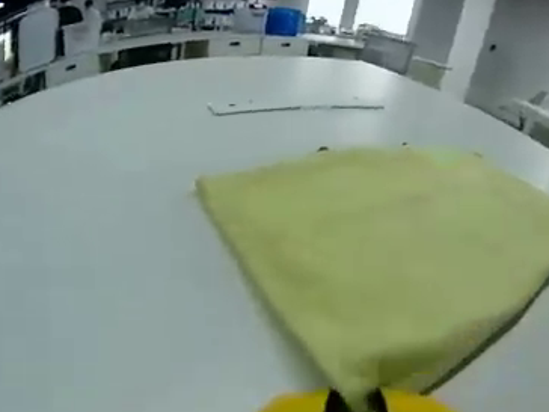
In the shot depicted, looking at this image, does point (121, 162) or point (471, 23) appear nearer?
point (121, 162)

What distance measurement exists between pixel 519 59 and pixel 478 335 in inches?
212.80

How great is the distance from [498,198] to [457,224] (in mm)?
97

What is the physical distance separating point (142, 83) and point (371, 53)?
2.50 m

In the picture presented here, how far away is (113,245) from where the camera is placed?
0.19 meters

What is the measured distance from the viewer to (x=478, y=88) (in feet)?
13.80

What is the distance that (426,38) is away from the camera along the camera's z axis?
370.4 cm

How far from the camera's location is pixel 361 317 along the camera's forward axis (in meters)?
0.14

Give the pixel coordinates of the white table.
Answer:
(52,281)

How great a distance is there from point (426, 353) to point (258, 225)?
12.6 centimetres

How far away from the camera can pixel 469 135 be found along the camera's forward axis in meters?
0.49

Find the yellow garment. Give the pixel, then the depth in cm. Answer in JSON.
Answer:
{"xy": [388, 252], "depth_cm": 18.6}

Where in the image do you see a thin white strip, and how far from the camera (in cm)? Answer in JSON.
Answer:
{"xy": [293, 106], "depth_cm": 46.1}

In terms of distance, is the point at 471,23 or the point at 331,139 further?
the point at 471,23

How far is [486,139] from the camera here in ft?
1.59

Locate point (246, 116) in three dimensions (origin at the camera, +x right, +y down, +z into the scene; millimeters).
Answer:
(-40, -117, 410)

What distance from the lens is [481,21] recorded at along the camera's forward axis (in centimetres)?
329.3

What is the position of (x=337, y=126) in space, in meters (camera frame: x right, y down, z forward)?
(0.078, -0.106, 0.404)

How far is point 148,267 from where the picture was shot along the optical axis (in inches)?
6.94

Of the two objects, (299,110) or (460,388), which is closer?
(460,388)
